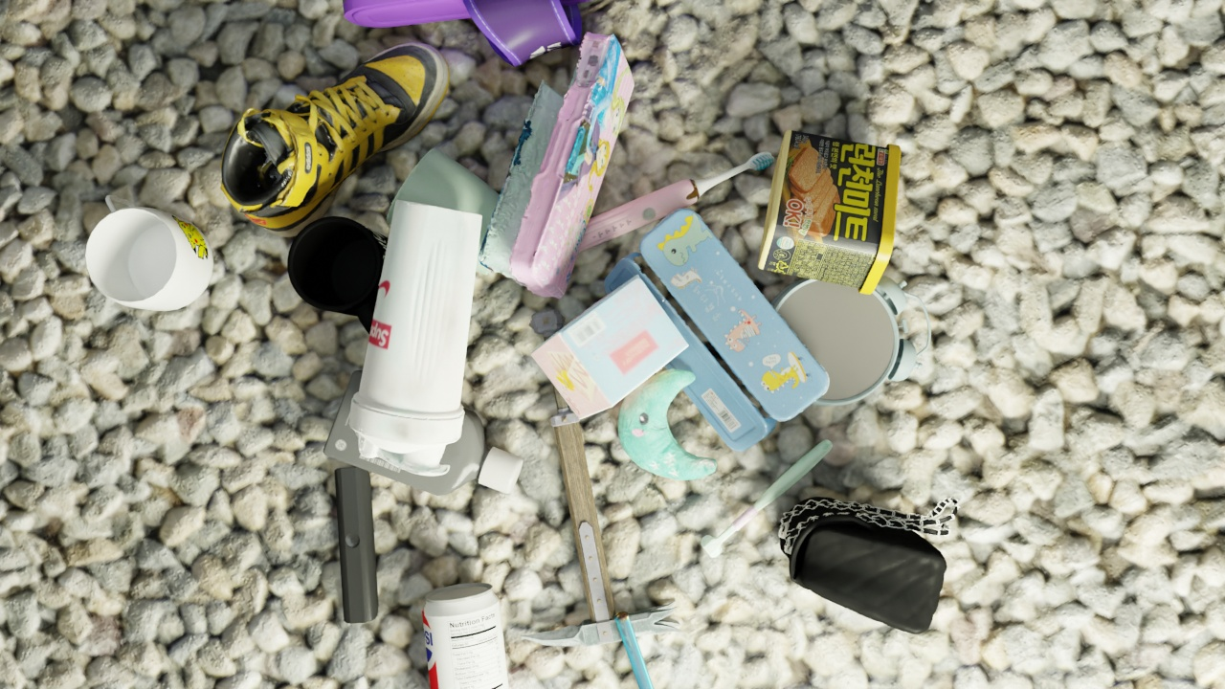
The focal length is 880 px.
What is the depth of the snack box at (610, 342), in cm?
77.3
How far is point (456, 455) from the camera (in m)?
0.795
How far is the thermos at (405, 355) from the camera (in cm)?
74.2
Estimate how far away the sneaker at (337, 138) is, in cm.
79.3
